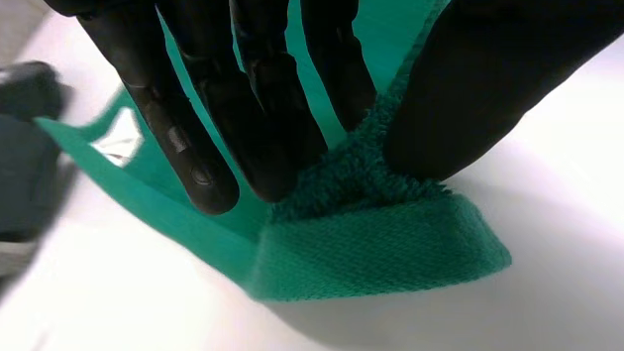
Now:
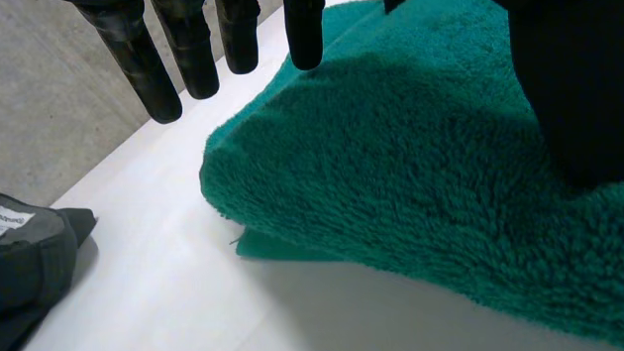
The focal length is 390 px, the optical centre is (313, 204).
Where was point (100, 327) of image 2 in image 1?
[100, 109]
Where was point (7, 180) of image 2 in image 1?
out of view
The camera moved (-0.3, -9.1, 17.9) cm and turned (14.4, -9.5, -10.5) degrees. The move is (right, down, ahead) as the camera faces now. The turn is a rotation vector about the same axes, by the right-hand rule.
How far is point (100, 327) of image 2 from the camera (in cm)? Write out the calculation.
In image 1: (100, 109)
Lens distortion: small
Without the rotation = (100, 109) rotated by (-14.4, 9.5, 10.5) degrees = (193, 184)
Parallax in y = 184 - 327 = -143 px
Pixels from centre = 184 - 204 = -20 px
Depth = (focal length * move down - pixels from centre * move ahead) / parallax = (390 * (-9.1) - (-20) * 17.9) / (-143) = (-3549 - (-358)) / (-143) = -3191 / (-143) = 22.3 cm
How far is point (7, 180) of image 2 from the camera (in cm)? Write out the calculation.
In image 1: out of view, so can't triangulate
Estimated depth: about 53.5 cm
